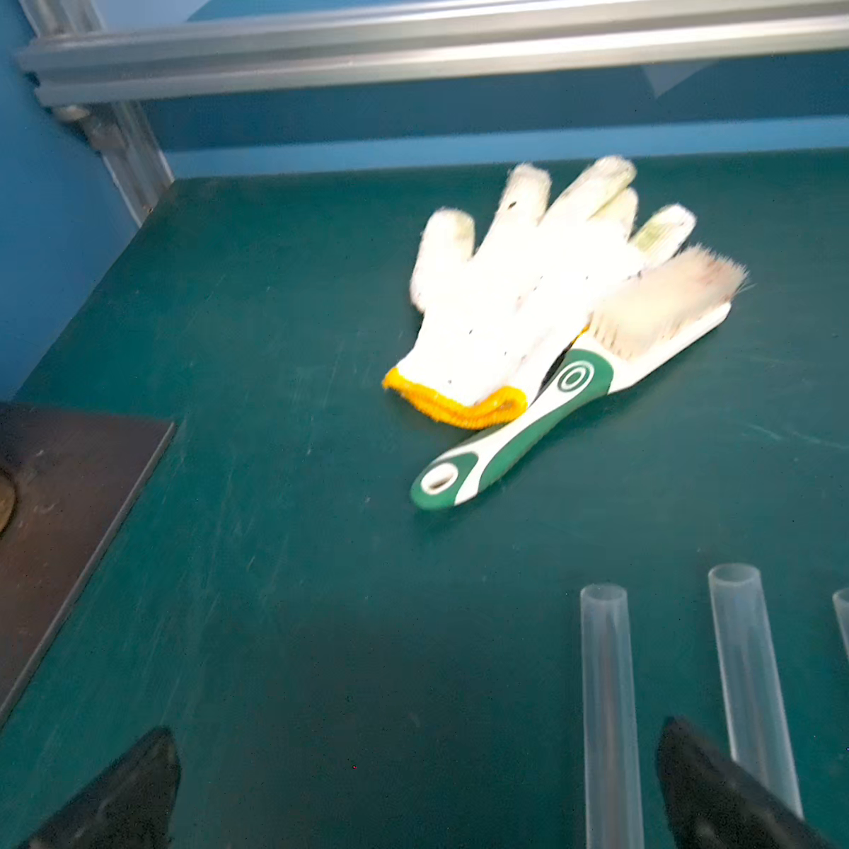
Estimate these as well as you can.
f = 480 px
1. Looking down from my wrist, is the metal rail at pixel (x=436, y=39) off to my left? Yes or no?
no
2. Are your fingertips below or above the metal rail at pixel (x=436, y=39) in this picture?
below
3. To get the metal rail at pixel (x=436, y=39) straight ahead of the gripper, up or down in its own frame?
up
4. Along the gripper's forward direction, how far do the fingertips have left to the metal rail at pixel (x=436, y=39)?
around 0.318 m
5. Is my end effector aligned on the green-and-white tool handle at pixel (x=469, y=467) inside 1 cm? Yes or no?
no
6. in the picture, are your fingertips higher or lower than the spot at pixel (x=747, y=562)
lower
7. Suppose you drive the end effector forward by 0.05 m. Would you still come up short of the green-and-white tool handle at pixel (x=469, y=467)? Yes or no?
yes
